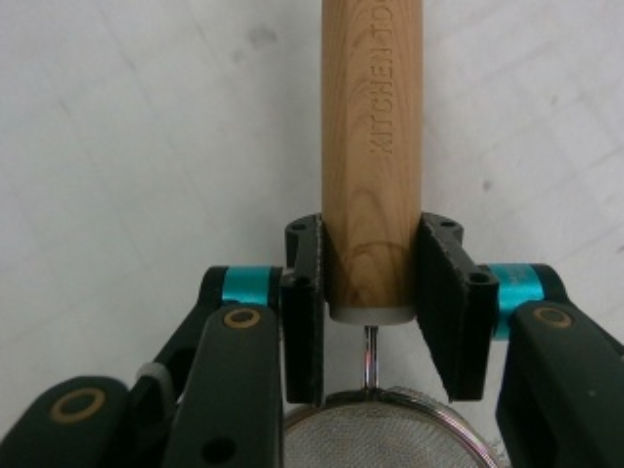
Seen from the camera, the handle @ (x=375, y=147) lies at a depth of 9.1 cm.
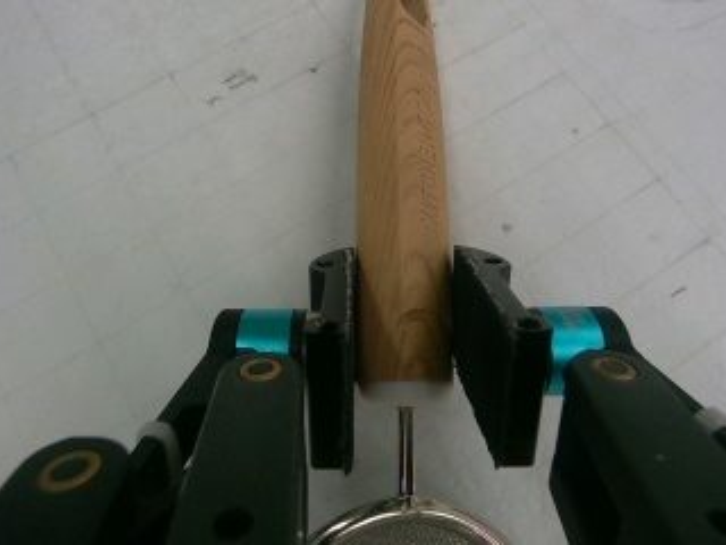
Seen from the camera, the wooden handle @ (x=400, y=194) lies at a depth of 9.5 cm.
